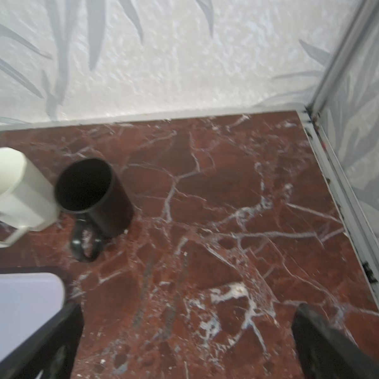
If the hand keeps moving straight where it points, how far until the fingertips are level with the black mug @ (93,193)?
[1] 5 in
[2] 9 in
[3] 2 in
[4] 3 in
[2]
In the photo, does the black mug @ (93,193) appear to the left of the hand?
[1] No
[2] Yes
[2]
